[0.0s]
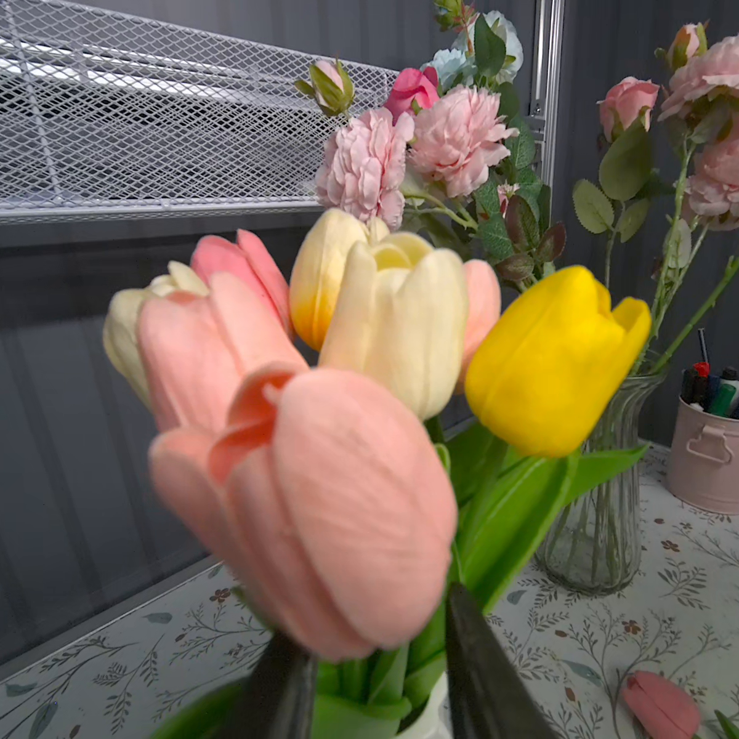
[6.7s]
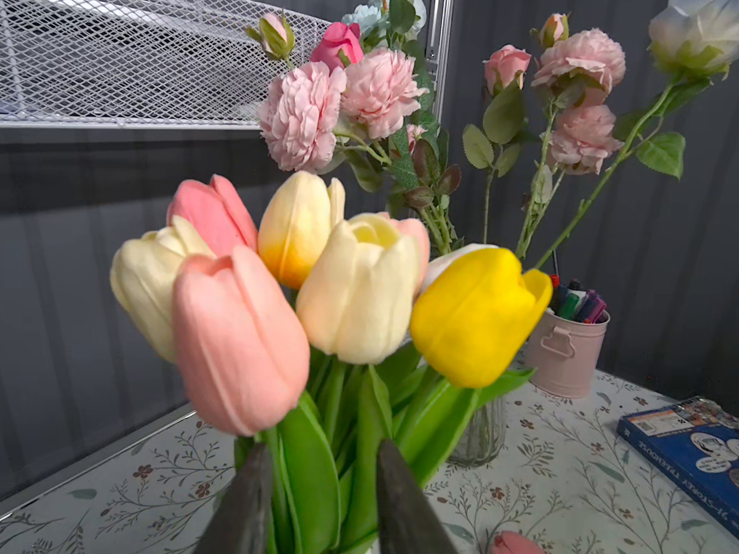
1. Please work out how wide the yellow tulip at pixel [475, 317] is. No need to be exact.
3 centimeters
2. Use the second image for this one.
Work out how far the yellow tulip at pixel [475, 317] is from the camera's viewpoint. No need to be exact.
11 centimeters
